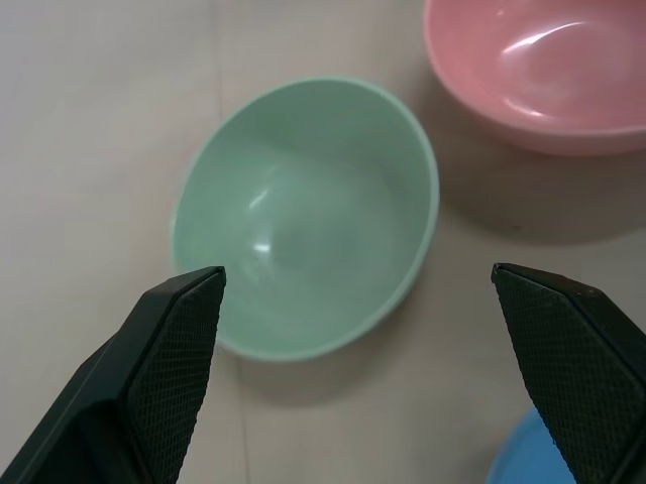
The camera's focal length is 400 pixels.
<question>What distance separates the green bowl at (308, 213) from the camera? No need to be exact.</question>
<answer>0.24 meters</answer>
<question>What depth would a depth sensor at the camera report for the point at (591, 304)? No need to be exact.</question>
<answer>0.07 meters</answer>
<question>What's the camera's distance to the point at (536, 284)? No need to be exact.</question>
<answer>0.08 meters</answer>
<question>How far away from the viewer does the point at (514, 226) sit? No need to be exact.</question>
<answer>0.18 meters</answer>
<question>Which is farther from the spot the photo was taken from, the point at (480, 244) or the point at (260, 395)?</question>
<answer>the point at (260, 395)</answer>
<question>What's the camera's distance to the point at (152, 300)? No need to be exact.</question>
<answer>0.07 meters</answer>
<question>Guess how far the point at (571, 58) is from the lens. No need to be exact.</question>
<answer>0.20 meters</answer>
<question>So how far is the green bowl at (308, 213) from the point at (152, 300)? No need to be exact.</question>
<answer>0.17 meters</answer>
